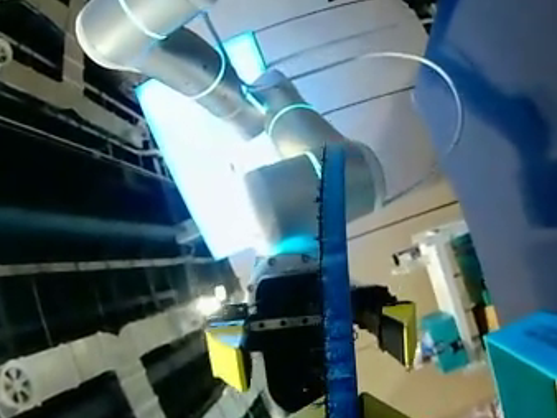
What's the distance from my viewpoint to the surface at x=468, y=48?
518 millimeters
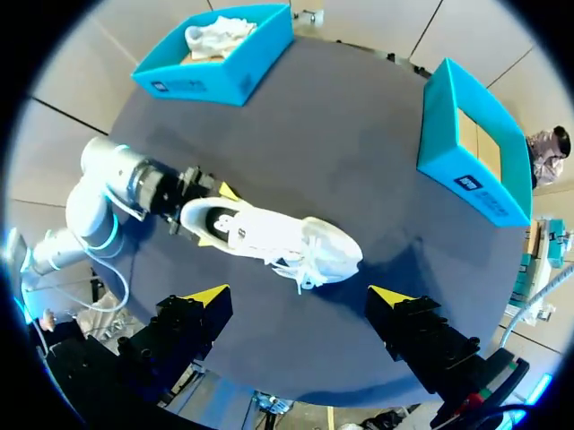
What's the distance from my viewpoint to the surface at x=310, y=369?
329 millimeters
